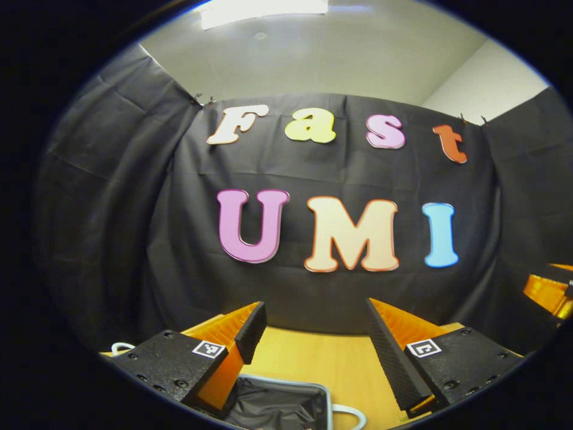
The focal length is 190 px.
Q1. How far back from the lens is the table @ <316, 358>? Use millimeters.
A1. about 421mm

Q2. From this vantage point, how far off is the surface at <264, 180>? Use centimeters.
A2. about 74.5cm

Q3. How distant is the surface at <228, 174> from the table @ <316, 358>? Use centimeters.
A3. about 85.2cm

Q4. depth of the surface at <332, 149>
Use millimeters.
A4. about 733mm

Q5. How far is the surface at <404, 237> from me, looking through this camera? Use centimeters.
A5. about 59.8cm

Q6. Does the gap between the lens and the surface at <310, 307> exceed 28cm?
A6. yes

